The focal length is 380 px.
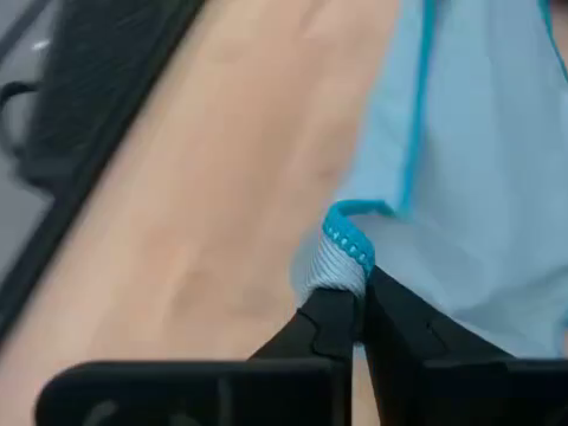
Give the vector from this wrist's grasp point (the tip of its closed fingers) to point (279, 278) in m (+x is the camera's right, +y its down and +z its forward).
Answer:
(-0.024, 0.039, 0.239)

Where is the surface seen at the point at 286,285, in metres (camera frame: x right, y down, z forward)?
(0.003, 0.065, 0.344)

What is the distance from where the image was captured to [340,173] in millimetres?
382

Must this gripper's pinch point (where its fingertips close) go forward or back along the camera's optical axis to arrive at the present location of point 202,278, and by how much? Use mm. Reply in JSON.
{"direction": "forward", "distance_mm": 242}

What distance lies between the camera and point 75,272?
355 mm

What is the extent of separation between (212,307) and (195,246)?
5.8 centimetres

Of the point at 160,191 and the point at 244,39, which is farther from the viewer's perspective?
the point at 244,39

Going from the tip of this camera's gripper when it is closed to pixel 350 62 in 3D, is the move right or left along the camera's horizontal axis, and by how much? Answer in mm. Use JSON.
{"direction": "right", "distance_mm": 56}

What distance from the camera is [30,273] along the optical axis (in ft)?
1.126

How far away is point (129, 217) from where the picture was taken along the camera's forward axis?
14.65 inches

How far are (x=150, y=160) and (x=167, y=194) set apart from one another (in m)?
0.042

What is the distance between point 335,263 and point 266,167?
0.975ft

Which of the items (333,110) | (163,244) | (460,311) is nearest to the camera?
(460,311)

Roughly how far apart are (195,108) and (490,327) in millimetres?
353

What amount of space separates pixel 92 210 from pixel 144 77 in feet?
0.482

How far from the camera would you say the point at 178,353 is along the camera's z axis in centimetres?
32.8

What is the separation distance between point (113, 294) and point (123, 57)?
0.249m

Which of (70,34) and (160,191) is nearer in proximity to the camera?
(160,191)

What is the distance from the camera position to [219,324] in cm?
33.5

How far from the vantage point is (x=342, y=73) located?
424mm

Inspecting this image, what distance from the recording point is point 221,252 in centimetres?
35.7

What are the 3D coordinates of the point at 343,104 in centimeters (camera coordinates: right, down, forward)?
(6.5, -11.7, 41.0)

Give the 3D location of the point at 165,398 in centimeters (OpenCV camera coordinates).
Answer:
(-1.1, 1.7, 3.7)

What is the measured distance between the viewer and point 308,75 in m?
0.424

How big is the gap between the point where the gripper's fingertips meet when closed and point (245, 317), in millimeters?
245

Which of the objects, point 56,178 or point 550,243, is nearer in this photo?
point 550,243

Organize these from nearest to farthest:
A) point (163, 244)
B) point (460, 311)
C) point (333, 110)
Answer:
point (460, 311) < point (163, 244) < point (333, 110)
